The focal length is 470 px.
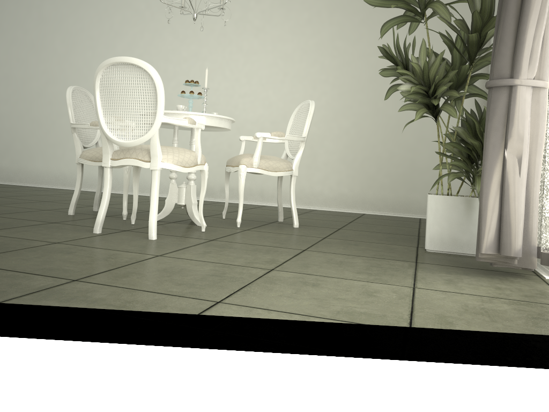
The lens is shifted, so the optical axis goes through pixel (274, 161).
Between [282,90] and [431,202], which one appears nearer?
[431,202]

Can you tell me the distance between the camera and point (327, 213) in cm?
523

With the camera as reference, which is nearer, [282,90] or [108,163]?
[108,163]

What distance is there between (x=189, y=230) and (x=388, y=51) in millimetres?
1848

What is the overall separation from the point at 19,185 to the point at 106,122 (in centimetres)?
507

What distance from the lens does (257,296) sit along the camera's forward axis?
1.69 metres

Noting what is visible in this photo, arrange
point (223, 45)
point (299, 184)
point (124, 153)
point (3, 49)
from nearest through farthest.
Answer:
point (124, 153), point (299, 184), point (223, 45), point (3, 49)

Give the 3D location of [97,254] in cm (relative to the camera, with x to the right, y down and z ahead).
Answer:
(-85, 45, 228)

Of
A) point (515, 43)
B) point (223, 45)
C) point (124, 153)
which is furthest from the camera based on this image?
point (223, 45)

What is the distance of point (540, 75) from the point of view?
2233 mm

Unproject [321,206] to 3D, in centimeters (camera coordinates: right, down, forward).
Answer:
(57, 55, 572)

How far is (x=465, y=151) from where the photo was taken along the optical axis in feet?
9.35

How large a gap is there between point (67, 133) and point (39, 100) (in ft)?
2.36

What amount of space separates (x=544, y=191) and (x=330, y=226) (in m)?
2.09

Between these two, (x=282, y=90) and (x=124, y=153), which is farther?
(x=282, y=90)

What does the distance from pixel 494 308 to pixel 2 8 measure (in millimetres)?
8059

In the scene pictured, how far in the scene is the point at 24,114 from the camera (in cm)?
714

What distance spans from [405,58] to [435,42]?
2495 millimetres

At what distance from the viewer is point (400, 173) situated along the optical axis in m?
5.45

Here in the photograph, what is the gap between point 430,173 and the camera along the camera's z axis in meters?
5.36

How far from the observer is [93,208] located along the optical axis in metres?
4.33

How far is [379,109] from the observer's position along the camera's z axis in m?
5.55

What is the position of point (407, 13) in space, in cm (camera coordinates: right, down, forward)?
(90, -100, 322)
